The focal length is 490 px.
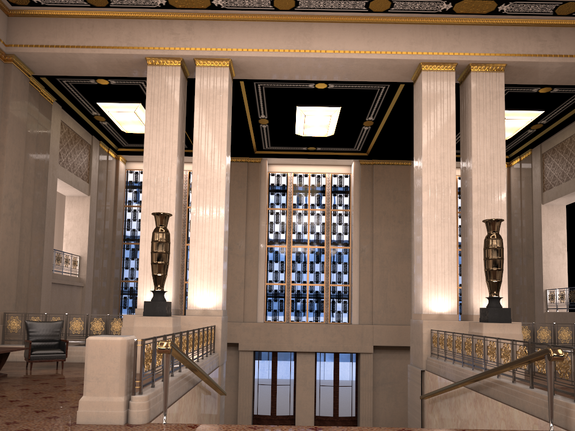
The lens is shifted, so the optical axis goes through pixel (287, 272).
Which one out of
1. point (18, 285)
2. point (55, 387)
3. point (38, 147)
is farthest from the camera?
point (38, 147)

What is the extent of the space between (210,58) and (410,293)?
10.0 metres

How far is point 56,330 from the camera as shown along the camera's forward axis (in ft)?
29.7

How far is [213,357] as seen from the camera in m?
9.02

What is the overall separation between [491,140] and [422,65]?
2141mm

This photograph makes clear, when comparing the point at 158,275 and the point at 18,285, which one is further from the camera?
the point at 18,285

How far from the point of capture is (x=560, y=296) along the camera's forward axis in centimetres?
1410

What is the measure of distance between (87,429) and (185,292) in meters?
13.1

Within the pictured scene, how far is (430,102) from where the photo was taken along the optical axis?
10350 mm

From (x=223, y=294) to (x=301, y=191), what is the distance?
8.35 metres

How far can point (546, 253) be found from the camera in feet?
48.9

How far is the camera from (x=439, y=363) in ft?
28.9

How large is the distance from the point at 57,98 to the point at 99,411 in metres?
10.6

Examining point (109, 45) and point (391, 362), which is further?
point (391, 362)

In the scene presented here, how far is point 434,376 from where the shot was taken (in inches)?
353

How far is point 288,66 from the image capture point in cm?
1066

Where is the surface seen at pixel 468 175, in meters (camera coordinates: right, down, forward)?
(3.82, -2.04, 10.48)

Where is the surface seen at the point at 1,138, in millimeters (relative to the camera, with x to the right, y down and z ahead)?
(-5945, -2773, 10280)

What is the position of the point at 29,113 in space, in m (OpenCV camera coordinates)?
(-5.93, -3.66, 11.36)

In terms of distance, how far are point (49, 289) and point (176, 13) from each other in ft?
23.9

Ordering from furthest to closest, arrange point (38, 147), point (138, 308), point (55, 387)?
1. point (38, 147)
2. point (138, 308)
3. point (55, 387)

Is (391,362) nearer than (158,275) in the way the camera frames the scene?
No

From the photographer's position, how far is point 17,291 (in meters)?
11.0
